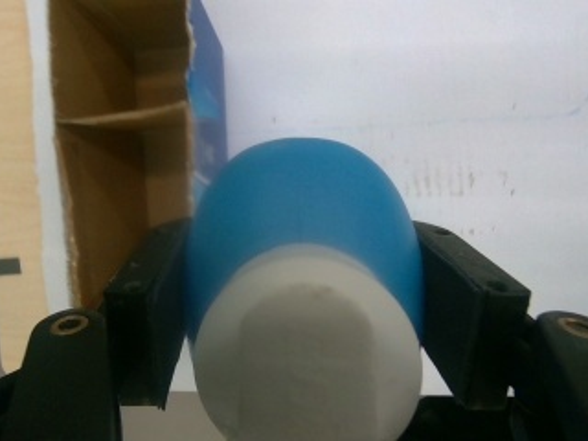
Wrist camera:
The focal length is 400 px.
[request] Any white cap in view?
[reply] Yes.
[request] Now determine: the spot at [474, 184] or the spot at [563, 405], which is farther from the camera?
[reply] The spot at [474, 184].
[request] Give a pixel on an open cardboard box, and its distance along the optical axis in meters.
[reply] [111, 157], 0.344 meters
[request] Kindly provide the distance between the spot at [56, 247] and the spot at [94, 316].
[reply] About 0.453 meters.
